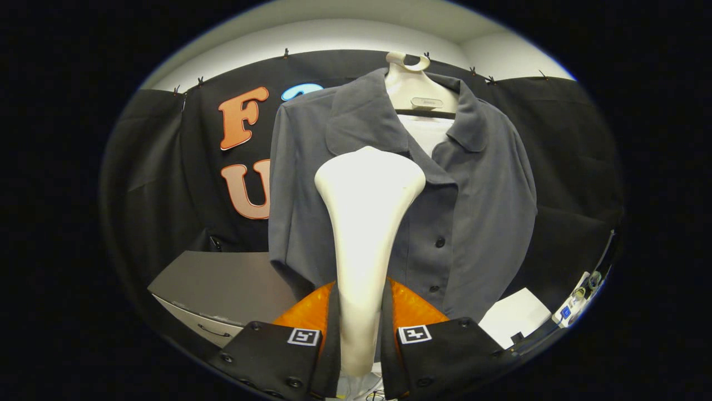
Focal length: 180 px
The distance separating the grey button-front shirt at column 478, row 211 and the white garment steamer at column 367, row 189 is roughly 21.8cm.
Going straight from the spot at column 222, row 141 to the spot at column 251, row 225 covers 59.2cm.
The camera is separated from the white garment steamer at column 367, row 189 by 13.3cm.
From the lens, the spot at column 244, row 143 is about 76.0cm away.
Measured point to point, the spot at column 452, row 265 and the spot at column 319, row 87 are 102.7cm apart.
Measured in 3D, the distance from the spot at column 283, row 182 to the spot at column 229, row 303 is 36.5cm.
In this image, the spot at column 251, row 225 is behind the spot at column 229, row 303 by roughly 65.7cm.
